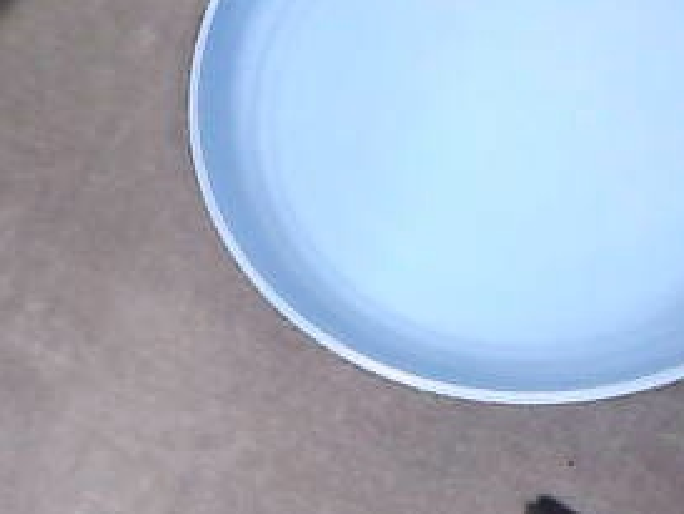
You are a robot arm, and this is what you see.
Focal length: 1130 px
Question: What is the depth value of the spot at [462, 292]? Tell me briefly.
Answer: Relative to the camera, the spot at [462, 292] sits at a depth of 0.332 meters.

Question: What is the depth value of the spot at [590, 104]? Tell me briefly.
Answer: Relative to the camera, the spot at [590, 104] sits at a depth of 0.345 meters.

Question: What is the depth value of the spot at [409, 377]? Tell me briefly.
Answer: Relative to the camera, the spot at [409, 377] sits at a depth of 0.312 meters.

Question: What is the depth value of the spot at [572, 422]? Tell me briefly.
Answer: Relative to the camera, the spot at [572, 422] sits at a depth of 0.320 meters.

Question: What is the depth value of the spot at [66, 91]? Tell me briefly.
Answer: Relative to the camera, the spot at [66, 91] sits at a depth of 0.387 meters.

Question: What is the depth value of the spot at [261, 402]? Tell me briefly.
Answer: Relative to the camera, the spot at [261, 402] sits at a depth of 0.338 meters.

